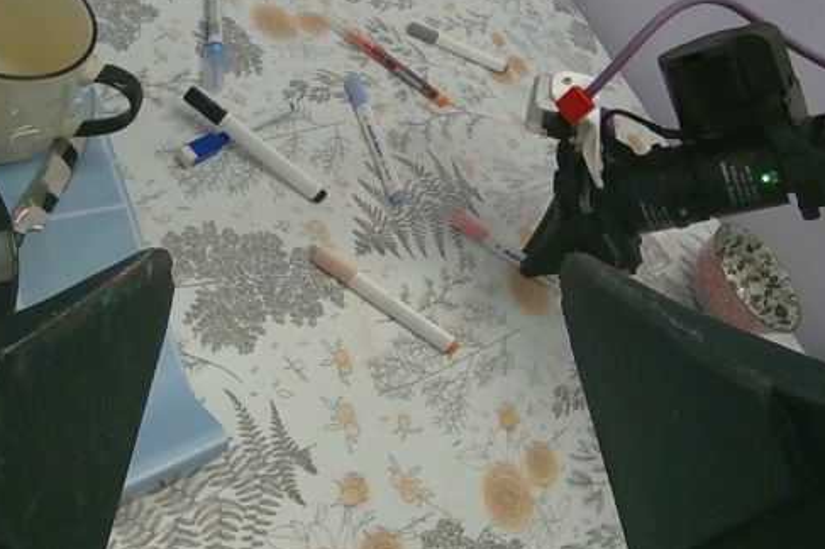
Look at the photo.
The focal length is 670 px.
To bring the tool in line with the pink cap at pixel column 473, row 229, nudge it right.
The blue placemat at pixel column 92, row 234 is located 29.0 centimetres from the end effector's fingertips.
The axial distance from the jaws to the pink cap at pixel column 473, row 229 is 24.8 centimetres.
